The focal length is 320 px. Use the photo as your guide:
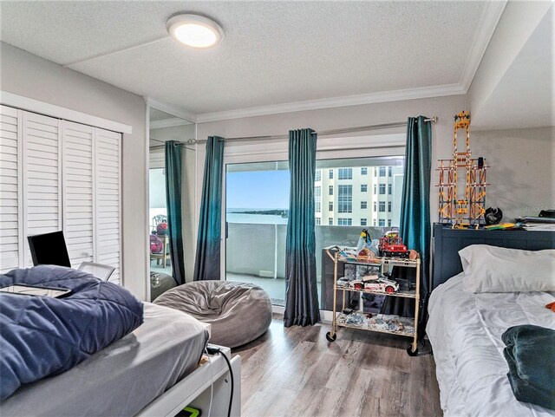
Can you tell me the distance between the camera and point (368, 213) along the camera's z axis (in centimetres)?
340

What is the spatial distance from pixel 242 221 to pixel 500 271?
9.03ft

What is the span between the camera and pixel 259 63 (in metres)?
2.58

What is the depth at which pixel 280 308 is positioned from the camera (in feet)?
12.4

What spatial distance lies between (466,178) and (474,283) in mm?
1083

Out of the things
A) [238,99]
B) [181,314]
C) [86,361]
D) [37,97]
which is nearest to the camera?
[86,361]

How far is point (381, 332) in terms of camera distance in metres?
2.99

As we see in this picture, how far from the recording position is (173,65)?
262 cm

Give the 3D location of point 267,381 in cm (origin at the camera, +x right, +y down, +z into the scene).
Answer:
(-7, 126, 230)

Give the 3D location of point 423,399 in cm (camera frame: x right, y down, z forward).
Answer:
(95, 125, 207)

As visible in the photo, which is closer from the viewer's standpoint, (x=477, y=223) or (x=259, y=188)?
(x=477, y=223)

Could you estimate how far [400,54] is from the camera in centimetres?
239

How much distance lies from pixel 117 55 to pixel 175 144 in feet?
5.02

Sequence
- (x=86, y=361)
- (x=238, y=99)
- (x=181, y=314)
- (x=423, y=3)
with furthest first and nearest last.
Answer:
(x=238, y=99), (x=423, y=3), (x=181, y=314), (x=86, y=361)

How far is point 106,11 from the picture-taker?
1.90 meters

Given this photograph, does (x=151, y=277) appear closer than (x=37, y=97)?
No

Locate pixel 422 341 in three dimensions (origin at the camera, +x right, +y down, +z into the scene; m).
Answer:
(1.33, 1.21, 2.90)

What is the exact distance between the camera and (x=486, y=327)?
158 cm

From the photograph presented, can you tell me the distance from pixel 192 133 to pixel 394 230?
2.75m

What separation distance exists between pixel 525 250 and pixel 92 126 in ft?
12.2

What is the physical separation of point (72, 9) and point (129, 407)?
215cm

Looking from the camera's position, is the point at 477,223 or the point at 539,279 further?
the point at 477,223

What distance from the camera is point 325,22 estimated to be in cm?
199
